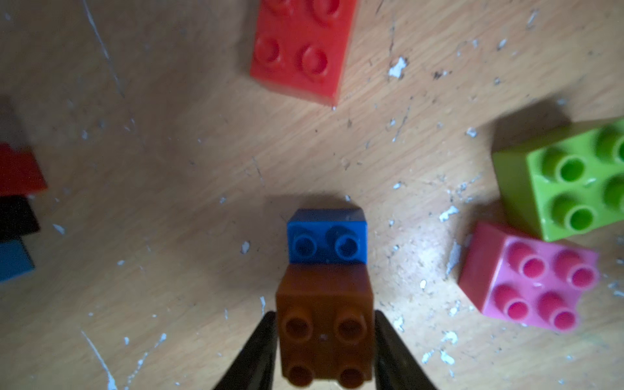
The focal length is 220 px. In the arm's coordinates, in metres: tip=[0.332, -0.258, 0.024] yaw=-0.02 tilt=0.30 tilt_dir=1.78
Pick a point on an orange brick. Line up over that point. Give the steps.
Orange brick: pixel (324, 341)
Going straight down, the gripper lands at: (319, 320)
Offset right in the image ~ 0.003 m
Offset up in the image ~ 0.007 m, after correcting for the viewing angle (in raw pixels, the point is below the landing spot)
Image right, in the arm's axes = (cos(yaw), sin(yaw)) = (cos(-0.02), sin(-0.02)) = (1.000, -0.020)
Image up, in the arm's axes = (-sin(yaw), cos(yaw)) = (0.020, 1.000)
Move = offset right * image right + offset up * image up = 0.003 * (1.000, -0.020) + 0.007 * (0.020, 1.000) = (0.003, 0.007) m
Target = tip + move = (0.332, -0.258) + (0.003, 0.007) = (0.335, -0.251) m
Length of the move = sqrt(0.003**2 + 0.007**2) = 0.008 m
Lined up to begin with (within 0.02 m)? 0.008 < 0.02, so yes
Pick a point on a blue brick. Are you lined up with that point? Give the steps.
Blue brick: pixel (327, 241)
Going straight down, the gripper lands at: (319, 320)
Offset right in the image ~ 0.003 m
Offset up in the image ~ 0.035 m
Image right, in the arm's axes = (cos(yaw), sin(yaw)) = (cos(-0.02), sin(-0.02)) = (1.000, -0.020)
Image up, in the arm's axes = (-sin(yaw), cos(yaw)) = (0.020, 1.000)
Move = offset right * image right + offset up * image up = 0.003 * (1.000, -0.020) + 0.035 * (0.020, 1.000) = (0.004, 0.035) m
Target = tip + move = (0.332, -0.258) + (0.004, 0.035) = (0.336, -0.223) m
Length of the move = sqrt(0.004**2 + 0.035**2) = 0.035 m
Lined up (within 0.02 m)? 0.035 >= 0.02, so no
